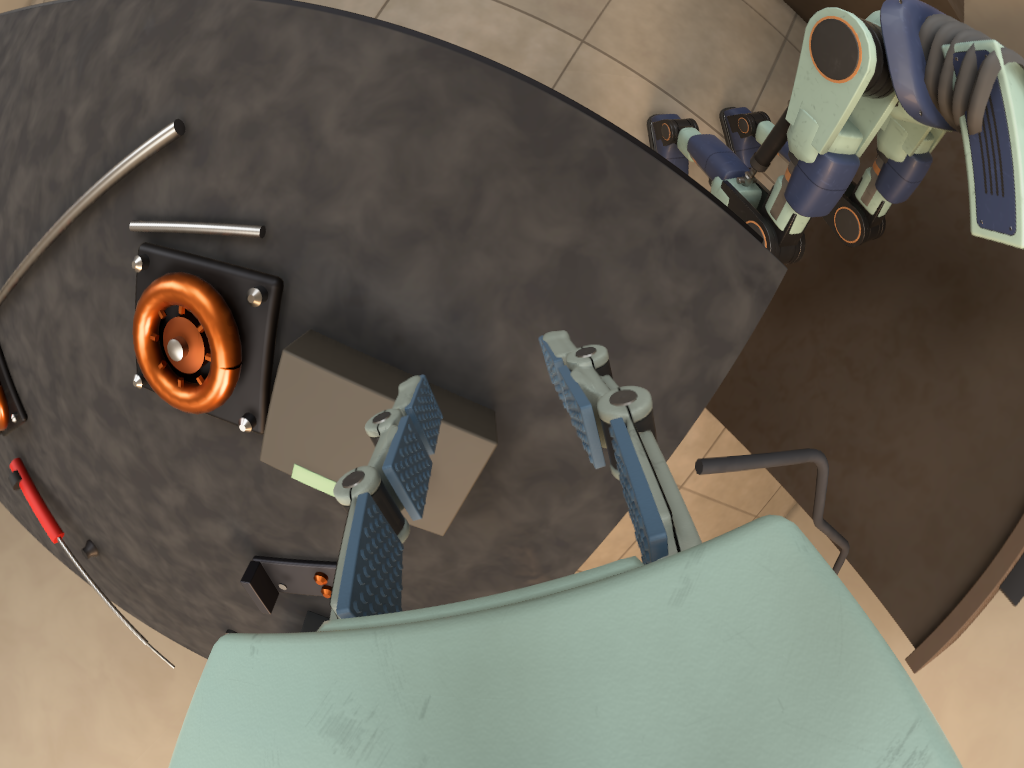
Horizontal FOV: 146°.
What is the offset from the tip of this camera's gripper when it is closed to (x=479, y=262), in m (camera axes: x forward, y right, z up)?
(0.100, -0.013, 0.090)

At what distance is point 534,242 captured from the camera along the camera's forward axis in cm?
26.8

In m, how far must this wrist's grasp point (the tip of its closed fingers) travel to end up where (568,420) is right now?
0.167

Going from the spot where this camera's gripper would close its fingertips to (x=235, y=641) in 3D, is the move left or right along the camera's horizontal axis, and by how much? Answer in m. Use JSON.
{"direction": "left", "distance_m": 0.036}

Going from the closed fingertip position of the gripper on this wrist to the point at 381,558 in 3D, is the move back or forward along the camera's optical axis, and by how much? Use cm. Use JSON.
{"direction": "back", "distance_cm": 7.2}

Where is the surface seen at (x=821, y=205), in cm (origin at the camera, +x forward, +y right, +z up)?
(42.5, 45.5, 26.3)

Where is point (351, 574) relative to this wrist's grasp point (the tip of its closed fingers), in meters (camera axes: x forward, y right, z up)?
(-0.091, -0.027, -0.038)

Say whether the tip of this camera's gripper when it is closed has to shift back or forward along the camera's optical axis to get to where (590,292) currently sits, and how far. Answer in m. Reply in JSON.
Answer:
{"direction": "forward", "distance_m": 0.115}

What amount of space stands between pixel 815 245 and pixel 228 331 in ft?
4.113

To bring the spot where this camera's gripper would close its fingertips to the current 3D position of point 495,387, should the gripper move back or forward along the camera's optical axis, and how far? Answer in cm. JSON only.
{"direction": "forward", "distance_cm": 13.9}

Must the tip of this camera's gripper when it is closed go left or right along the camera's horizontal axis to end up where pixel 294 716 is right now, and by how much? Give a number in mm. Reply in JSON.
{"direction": "left", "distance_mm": 18}

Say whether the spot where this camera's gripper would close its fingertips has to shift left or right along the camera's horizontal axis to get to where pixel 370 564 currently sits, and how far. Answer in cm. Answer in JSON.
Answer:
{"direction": "left", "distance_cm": 2.6}

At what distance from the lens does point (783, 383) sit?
2.733 feet

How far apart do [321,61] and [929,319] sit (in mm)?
1006

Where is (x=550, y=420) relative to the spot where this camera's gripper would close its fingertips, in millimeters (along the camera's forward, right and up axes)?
(155, 41, -24)

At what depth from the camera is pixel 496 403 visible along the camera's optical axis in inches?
12.39

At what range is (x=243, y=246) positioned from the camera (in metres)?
0.247

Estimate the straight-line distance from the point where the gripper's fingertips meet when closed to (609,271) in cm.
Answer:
16.1

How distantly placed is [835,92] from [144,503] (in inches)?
38.98

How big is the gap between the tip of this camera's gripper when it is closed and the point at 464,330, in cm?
13.0
